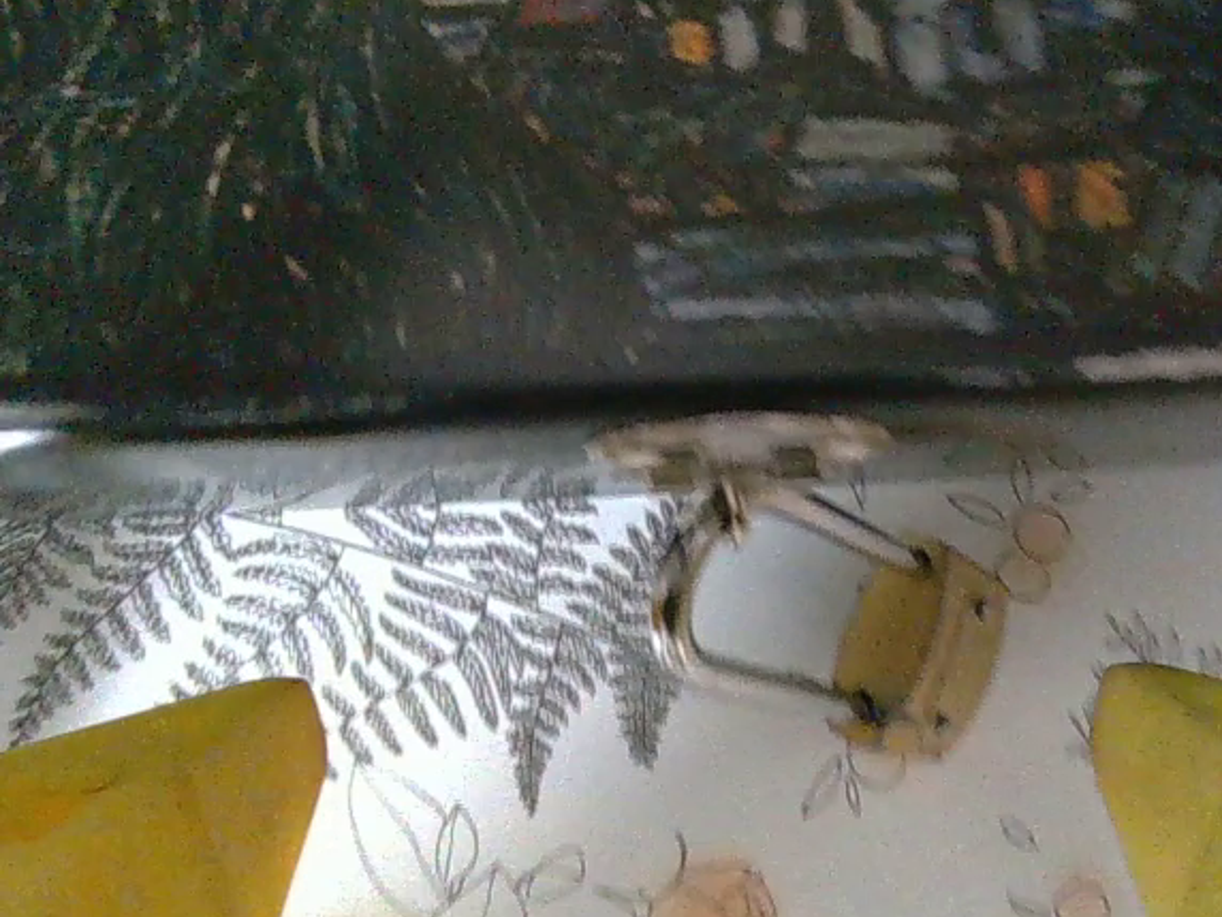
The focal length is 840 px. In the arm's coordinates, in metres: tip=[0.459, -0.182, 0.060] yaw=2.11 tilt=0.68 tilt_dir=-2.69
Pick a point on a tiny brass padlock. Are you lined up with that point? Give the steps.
Tiny brass padlock: pixel (919, 644)
Where the gripper would land, going straight down: (687, 678)
Offset right in the picture ~ 0.031 m
Offset up in the picture ~ 0.006 m
Picture right, in the arm's axes = (cos(yaw), sin(yaw)) = (cos(2.11), sin(2.11)) = (-0.513, 0.858)
Picture up, in the arm's axes = (-sin(yaw), cos(yaw)) = (-0.858, -0.513)
Move = offset right * picture right + offset up * picture up = 0.031 * (-0.513, 0.858) + 0.006 * (-0.858, -0.513) = (-0.021, 0.024) m
Target = tip + move = (0.459, -0.182) + (-0.021, 0.024) = (0.438, -0.158) m
Length of the move = sqrt((-0.021)**2 + 0.024**2) = 0.032 m
Lined up (within 0.02 m)? 0.032 >= 0.02, so no
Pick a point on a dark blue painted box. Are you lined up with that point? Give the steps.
Dark blue painted box: pixel (684, 133)
Where the gripper would land, going straight down: (687, 678)
Offset right in the picture ~ -0.004 m
Offset up in the picture ~ 0.046 m
Picture right, in the arm's axes = (cos(yaw), sin(yaw)) = (cos(2.11), sin(2.11)) = (-0.513, 0.858)
Picture up, in the arm's axes = (-sin(yaw), cos(yaw)) = (-0.858, -0.513)
Move = offset right * picture right + offset up * picture up = -0.004 * (-0.513, 0.858) + 0.046 * (-0.858, -0.513) = (-0.037, -0.027) m
Target = tip + move = (0.459, -0.182) + (-0.037, -0.027) = (0.422, -0.209) m
Length of the move = sqrt((-0.037)**2 + (-0.027)**2) = 0.046 m
Lined up (within 0.02 m)? 0.046 >= 0.02, so no
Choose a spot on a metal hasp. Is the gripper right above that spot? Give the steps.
Metal hasp: pixel (738, 447)
Where the gripper would land, going straight down: (687, 678)
Offset right in the picture ~ 0.000 m
Offset up in the picture ~ 0.024 m
Picture right, in the arm's axes = (cos(yaw), sin(yaw)) = (cos(2.11), sin(2.11)) = (-0.513, 0.858)
Picture up, in the arm's axes = (-sin(yaw), cos(yaw)) = (-0.858, -0.513)
Move = offset right * picture right + offset up * picture up = 0.000 * (-0.513, 0.858) + 0.024 * (-0.858, -0.513) = (-0.021, -0.012) m
Target = tip + move = (0.459, -0.182) + (-0.021, -0.012) = (0.438, -0.194) m
Length of the move = sqrt((-0.021)**2 + (-0.012)**2) = 0.024 m
Lined up (within 0.02 m)? 0.024 >= 0.02, so no
